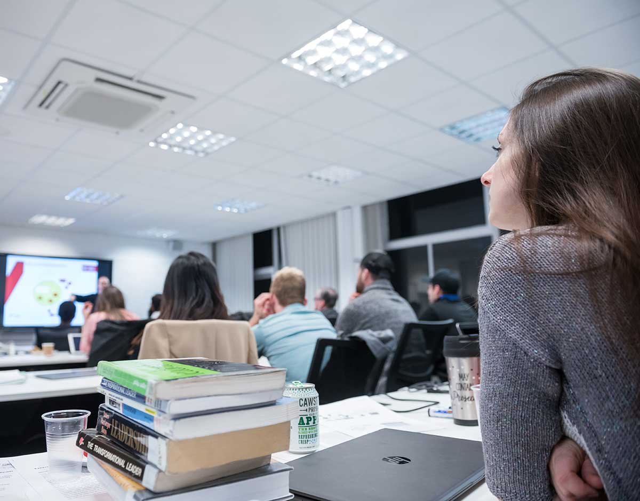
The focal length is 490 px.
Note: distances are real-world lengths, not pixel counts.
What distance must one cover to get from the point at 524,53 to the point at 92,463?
3.12 metres

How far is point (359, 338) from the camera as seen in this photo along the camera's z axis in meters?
2.18

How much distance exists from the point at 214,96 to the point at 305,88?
0.66 metres

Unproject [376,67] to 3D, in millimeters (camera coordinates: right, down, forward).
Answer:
(359, -1167, 3143)

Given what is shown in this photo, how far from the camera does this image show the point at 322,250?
302 inches

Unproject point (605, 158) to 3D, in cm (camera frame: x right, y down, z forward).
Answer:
(38, -12, 65)

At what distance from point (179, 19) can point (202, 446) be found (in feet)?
8.06

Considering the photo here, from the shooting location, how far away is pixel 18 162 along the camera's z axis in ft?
15.4

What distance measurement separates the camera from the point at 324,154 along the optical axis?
15.4 ft

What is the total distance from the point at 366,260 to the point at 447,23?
4.76 feet

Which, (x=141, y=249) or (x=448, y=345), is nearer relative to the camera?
(x=448, y=345)

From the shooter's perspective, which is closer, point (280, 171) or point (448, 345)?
point (448, 345)

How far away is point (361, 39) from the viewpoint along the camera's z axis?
9.36ft

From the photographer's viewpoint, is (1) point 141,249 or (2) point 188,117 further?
(1) point 141,249

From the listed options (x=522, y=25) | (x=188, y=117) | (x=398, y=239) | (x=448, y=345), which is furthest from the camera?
(x=398, y=239)

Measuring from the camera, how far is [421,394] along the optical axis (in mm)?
1730

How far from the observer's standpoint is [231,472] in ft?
2.30

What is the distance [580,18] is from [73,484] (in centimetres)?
306

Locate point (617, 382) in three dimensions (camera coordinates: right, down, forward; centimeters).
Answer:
(33, 15, 55)

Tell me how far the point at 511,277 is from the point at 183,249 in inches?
361

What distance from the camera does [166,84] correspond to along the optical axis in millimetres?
3248

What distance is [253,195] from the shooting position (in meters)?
6.16

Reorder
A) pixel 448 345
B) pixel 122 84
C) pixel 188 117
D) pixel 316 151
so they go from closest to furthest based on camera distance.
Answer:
pixel 448 345, pixel 122 84, pixel 188 117, pixel 316 151
